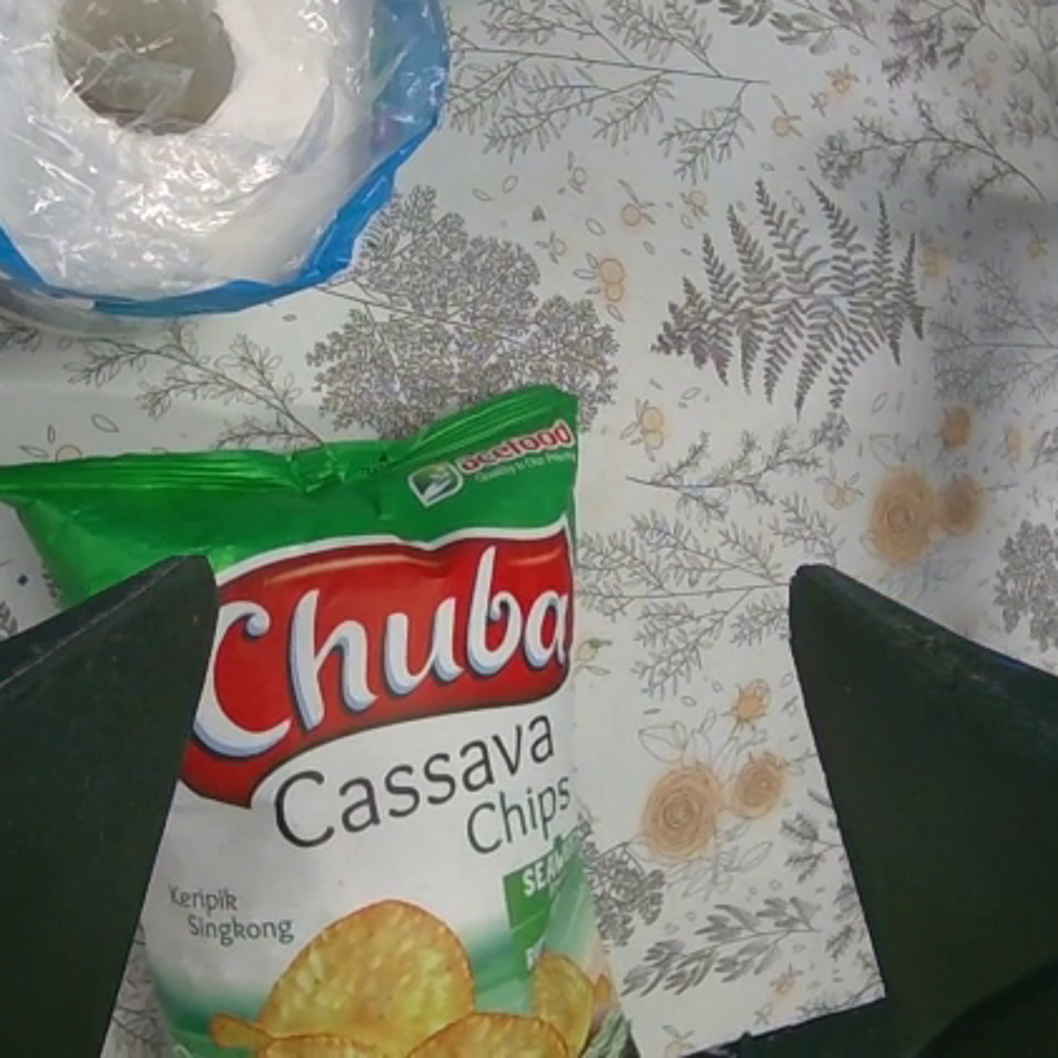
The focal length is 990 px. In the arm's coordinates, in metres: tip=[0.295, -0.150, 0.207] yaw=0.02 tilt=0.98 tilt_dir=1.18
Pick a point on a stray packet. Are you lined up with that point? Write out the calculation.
Stray packet: pixel (368, 893)
Going straight down, the gripper lands at: (260, 526)
Offset right in the picture ≈ 0.020 m
Offset up in the picture ≈ -0.092 m
Picture right, in the arm's axes = (cos(yaw), sin(yaw)) = (cos(0.02), sin(0.02)) = (1.000, 0.020)
Picture up, in the arm's axes = (-sin(yaw), cos(yaw)) = (-0.020, 1.000)
Move = offset right × picture right + offset up × picture up = 0.020 × (1.000, 0.020) + (-0.092) × (-0.020, 1.000) = (0.022, -0.092) m
Target = tip + move = (0.295, -0.150) + (0.022, -0.092) = (0.317, -0.242) m
Distance to move = √(0.022² + (-0.092)²) = 0.095 m
Lined up (within 0.02 m)? 0.095 ≥ 0.02, so no
